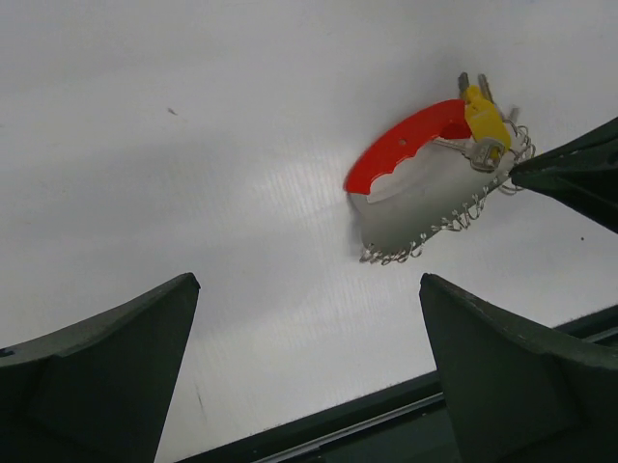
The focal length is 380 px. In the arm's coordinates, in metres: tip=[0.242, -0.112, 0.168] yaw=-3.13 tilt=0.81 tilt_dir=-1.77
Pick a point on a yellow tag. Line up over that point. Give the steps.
Yellow tag: at (481, 115)
Spot straight below the gripper: (267, 239)
Gap right in the picture ~ 0.159 m
Gap up in the picture ~ 0.096 m
Picture right, in the arm's axes = (cos(yaw), sin(yaw)) = (cos(-3.13), sin(-3.13)) = (-1.000, -0.012)
Picture up, in the arm's axes = (-sin(yaw), cos(yaw)) = (0.012, -1.000)
Move = gap right * picture right + gap up * picture up = 0.159 * (-1.000, -0.012) + 0.096 * (0.012, -1.000) = (-0.158, -0.098) m
New position = tip + move = (0.242, -0.112) + (-0.158, -0.098) = (0.084, -0.210) m
Distance to move = sqrt((-0.158)**2 + (-0.098)**2) = 0.186 m
Already lined up (within 0.02 m)? 0.186 >= 0.02, so no
